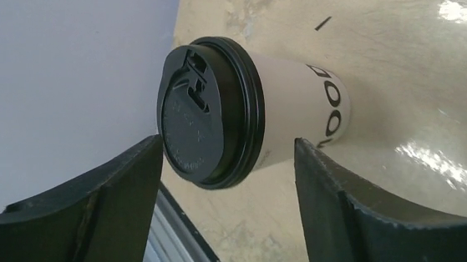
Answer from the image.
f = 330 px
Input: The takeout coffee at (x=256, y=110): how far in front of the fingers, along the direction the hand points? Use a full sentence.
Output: The along-axis distance from the fingertips to the takeout coffee at (x=256, y=110) works out to 0.022 m.
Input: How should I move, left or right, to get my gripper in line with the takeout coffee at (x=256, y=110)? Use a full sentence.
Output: The side of the gripper that the takeout coffee at (x=256, y=110) is on is the right.
